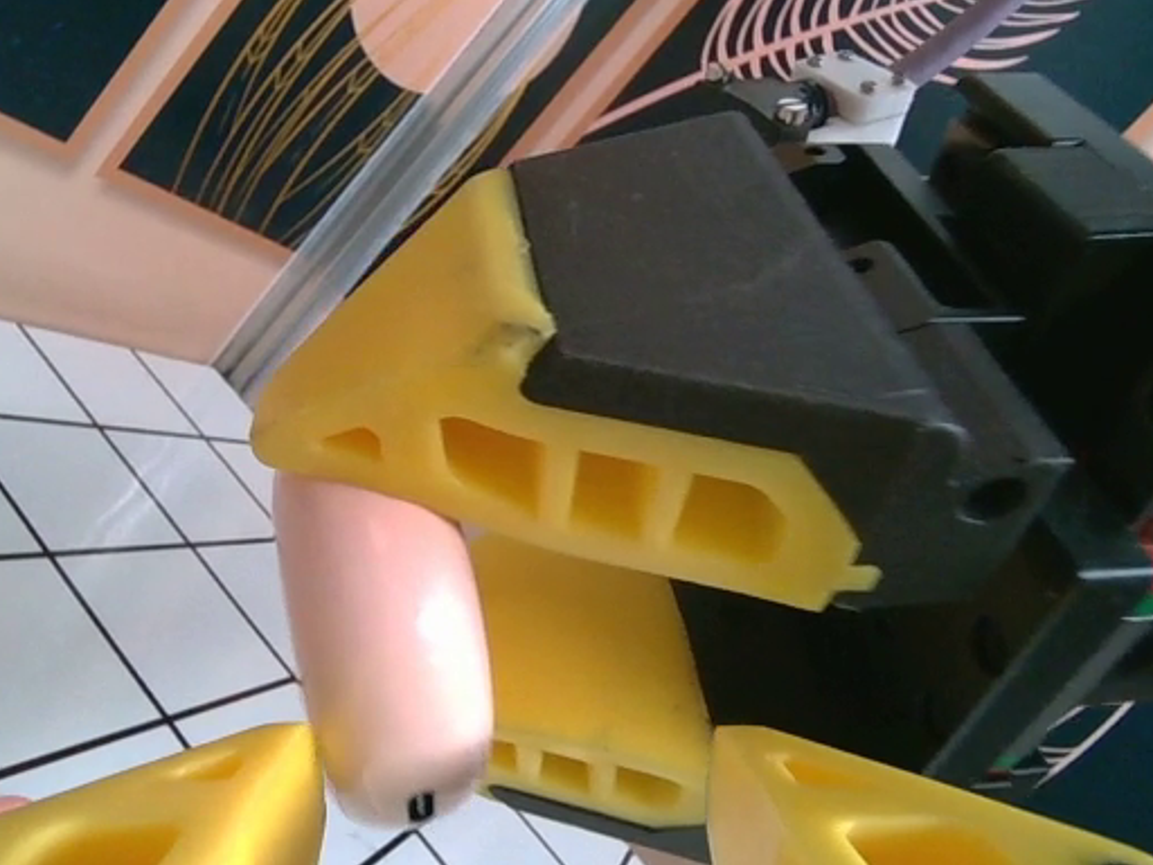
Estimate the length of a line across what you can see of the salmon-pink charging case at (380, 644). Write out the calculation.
Physical size ≈ 2.0 cm
Edge pixels: (295, 660), (483, 625)
Size in pixels = sqrt((483 - 295)^2 + (660 - 625)^2) = 191 px
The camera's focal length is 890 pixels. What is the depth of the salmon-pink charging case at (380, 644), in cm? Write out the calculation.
Distance = focal length * physical size / size in pixels = 890 * 2.0 / 191 = 9.3 cm
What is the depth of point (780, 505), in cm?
8.2
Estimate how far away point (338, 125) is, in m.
0.702
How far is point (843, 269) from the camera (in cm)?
8.5
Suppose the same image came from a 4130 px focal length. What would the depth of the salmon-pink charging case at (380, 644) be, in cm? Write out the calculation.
Distance = focal length * physical size / size in pixels = 4130 * 2.0 / 191 = 43.2 cm
